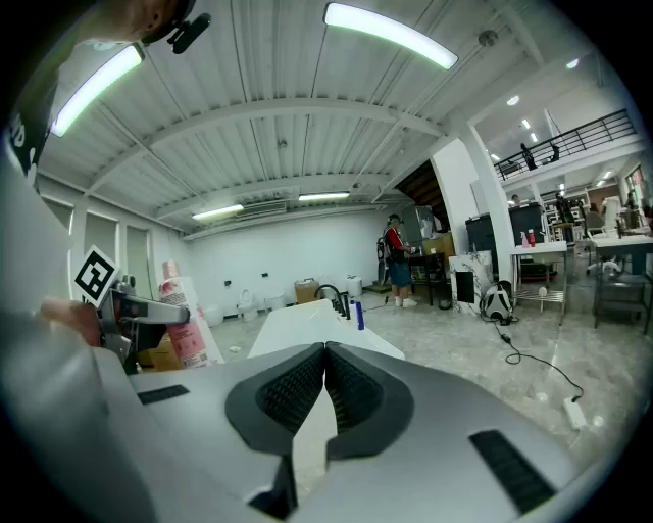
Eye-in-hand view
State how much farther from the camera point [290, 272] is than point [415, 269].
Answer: around 131 centimeters
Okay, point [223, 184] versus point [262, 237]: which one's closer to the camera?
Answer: point [223, 184]
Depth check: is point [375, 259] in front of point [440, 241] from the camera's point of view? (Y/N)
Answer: N
